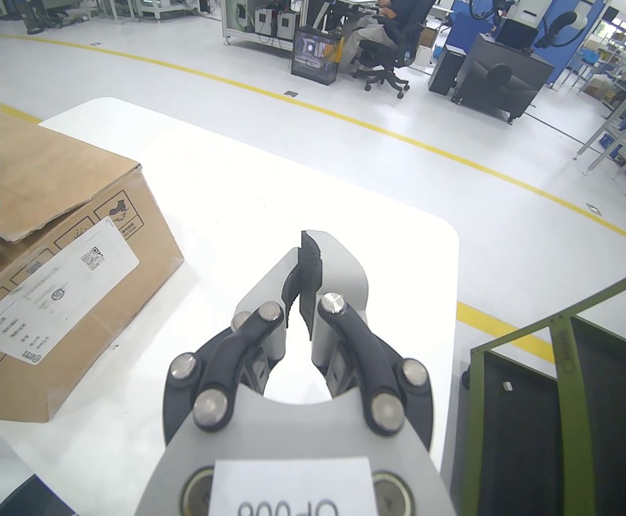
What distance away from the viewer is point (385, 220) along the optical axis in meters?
0.44

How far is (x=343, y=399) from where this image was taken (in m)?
0.06

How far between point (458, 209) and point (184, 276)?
1651 mm

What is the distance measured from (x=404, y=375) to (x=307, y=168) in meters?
0.49

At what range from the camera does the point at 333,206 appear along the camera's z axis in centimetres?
45.0

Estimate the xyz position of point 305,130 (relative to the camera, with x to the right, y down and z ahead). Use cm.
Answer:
(1.1, -93.9, 183.5)

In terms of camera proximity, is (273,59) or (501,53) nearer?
(501,53)

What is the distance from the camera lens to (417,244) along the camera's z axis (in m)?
0.41

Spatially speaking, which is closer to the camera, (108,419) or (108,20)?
(108,419)

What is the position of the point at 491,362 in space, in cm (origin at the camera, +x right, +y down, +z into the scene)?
(65.3, 39.5, 76.8)

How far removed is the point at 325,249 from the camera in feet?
0.35

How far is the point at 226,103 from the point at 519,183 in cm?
250.0

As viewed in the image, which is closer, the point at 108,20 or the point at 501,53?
the point at 501,53

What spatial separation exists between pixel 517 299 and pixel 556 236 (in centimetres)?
77.7

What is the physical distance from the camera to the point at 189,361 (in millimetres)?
70

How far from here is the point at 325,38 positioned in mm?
2240

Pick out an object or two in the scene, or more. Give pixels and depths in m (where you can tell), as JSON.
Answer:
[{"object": "office chair", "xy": [381, 53], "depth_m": 2.314}, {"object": "white label", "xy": [62, 289]}]

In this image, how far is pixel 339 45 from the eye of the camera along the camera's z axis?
2270 mm
